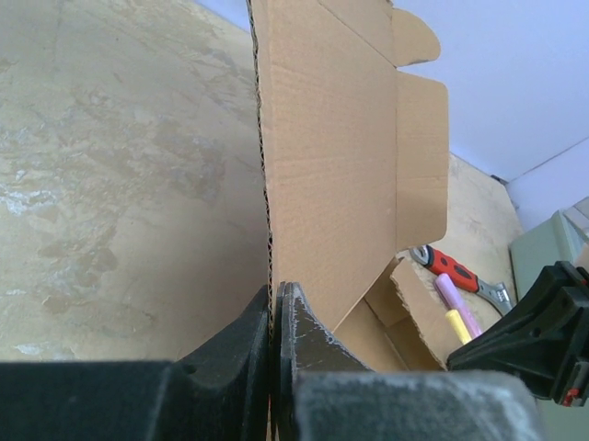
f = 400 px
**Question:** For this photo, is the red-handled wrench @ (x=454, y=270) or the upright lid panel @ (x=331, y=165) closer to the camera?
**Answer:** That would be the upright lid panel.

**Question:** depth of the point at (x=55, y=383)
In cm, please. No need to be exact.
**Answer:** 3 cm, roughly.

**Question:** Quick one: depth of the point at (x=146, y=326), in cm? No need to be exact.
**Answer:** Somewhere near 28 cm.

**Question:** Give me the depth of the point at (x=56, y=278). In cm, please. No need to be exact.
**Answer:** It's roughly 26 cm from the lens.

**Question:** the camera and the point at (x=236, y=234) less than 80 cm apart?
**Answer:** yes

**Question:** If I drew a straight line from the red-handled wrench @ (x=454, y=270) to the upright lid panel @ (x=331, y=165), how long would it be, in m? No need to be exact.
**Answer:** My estimate is 0.40 m.

